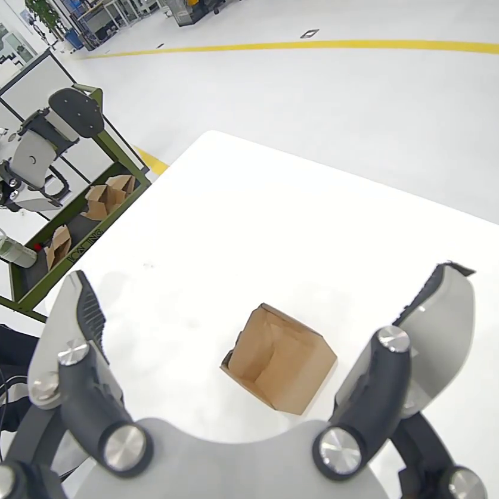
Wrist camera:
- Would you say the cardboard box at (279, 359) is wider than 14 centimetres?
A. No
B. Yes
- A
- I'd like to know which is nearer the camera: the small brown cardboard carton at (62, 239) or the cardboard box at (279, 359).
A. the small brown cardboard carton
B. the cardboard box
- B
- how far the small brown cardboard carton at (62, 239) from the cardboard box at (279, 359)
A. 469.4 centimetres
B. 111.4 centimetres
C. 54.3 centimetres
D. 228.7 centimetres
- B
